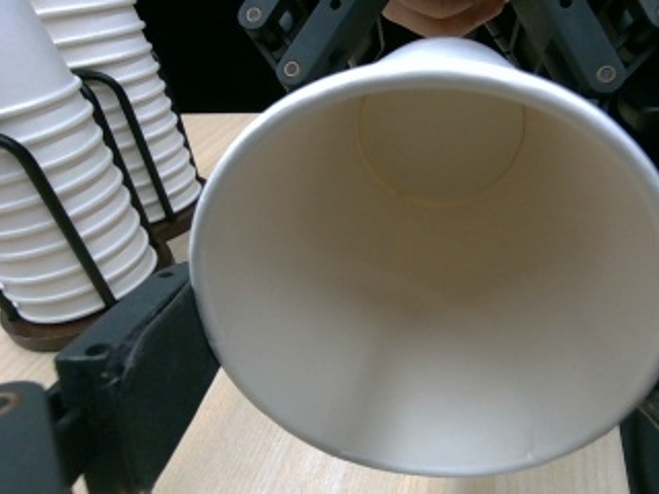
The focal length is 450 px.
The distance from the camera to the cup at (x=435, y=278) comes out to 11.8 cm.
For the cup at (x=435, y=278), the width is 7.7 cm.
